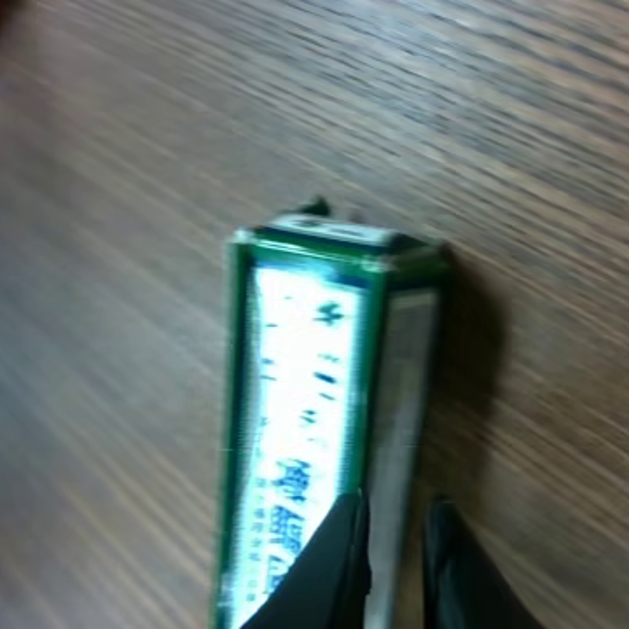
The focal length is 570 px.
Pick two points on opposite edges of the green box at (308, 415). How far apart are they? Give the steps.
Real size ≈ 3.8 cm
Edge pixels: (228, 412), (422, 421)
Size in pixels = √((422 - 228)² + (421 - 412)²) = 194 px
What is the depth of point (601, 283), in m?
0.098
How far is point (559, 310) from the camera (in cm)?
10.2
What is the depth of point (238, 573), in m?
0.119
